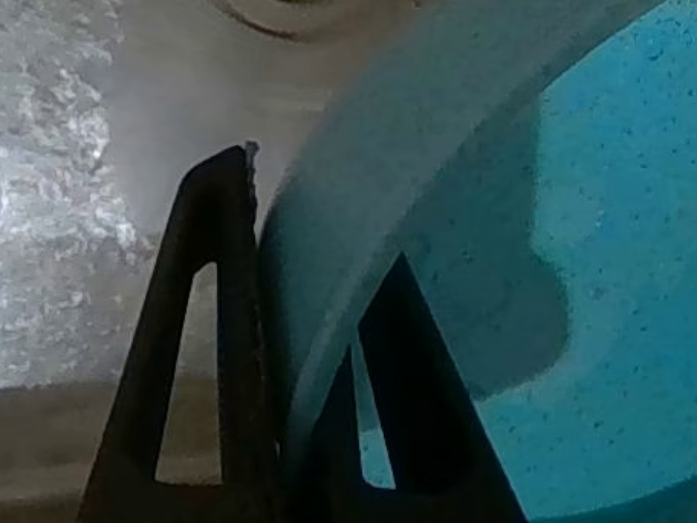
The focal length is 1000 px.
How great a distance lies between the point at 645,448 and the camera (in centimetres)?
17.9

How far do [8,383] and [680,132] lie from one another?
333 mm

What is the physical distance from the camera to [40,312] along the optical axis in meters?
0.416

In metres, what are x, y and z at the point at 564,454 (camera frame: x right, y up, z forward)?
(0.035, -0.032, 0.176)

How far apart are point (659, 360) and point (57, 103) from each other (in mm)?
292

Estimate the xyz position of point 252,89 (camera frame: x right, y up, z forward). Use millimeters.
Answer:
(-44, 76, 444)

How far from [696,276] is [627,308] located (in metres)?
0.012

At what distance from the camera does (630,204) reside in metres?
0.161

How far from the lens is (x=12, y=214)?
398 mm

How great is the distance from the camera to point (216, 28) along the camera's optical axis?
1.402 feet

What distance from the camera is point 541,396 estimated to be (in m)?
0.171

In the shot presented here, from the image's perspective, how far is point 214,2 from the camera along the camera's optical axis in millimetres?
424

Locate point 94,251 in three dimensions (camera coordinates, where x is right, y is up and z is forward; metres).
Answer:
(-0.111, 0.004, 0.423)

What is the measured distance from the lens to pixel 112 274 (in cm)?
43.0

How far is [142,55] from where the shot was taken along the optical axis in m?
0.413
